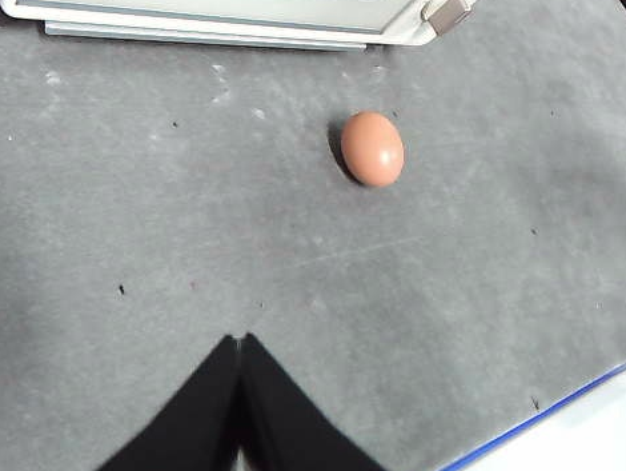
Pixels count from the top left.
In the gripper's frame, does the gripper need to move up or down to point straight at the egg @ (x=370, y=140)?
down
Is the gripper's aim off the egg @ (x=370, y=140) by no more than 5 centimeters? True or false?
false
